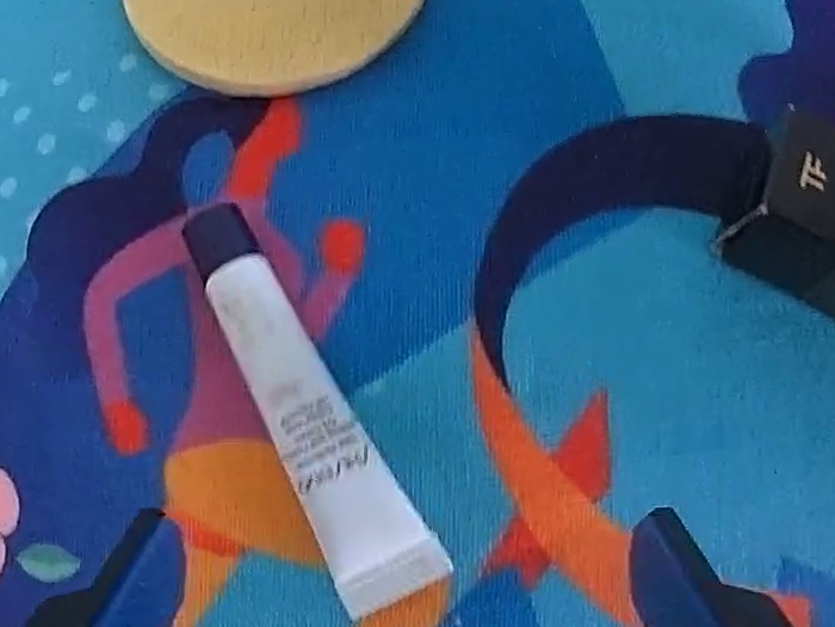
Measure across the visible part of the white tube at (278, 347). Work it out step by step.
Actual span ~ 8.6 cm
Edges: (208, 207), (404, 598)
Span in pixels = sqrt((404 - 208)**2 + (598 - 207)**2) = 437 px
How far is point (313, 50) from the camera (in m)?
0.146
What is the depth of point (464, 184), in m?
0.146
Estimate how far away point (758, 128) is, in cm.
14.5
